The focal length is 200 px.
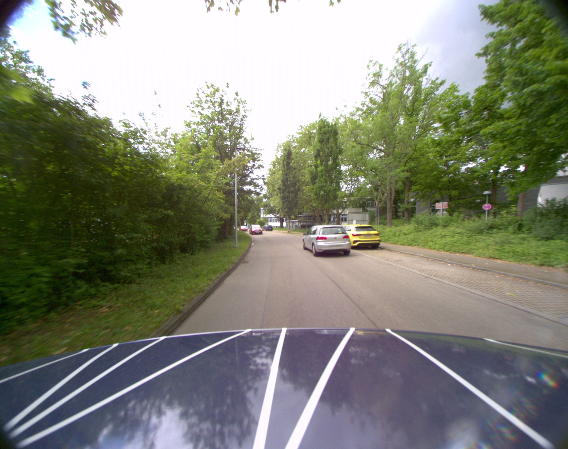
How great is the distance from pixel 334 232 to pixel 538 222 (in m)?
7.74

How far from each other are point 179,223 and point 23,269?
242 inches

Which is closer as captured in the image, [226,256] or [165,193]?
[165,193]

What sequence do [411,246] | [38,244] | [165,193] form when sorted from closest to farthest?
1. [38,244]
2. [165,193]
3. [411,246]

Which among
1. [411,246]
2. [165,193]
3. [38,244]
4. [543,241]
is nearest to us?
[38,244]

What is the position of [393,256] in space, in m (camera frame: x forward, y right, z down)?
(9.25, 5.07, 1.48)

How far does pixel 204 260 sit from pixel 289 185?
24610 millimetres

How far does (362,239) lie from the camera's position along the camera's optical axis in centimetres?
1083

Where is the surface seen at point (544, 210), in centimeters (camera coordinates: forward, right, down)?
(769, 1000, -53)

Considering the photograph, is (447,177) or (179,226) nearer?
(179,226)

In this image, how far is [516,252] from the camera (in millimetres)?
6883

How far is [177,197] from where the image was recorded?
6749mm

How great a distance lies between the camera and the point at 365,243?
10.8 metres

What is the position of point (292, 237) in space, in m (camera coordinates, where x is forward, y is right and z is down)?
(23.78, 0.97, 1.55)

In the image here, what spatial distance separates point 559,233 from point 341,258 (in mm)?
7276

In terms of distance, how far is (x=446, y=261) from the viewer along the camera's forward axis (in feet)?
24.8

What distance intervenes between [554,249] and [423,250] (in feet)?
14.4

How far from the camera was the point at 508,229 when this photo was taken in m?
8.55

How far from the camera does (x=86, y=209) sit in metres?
4.81

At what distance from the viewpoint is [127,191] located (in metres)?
4.45

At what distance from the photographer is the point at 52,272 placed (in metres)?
3.17

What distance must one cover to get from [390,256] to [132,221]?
9818 mm
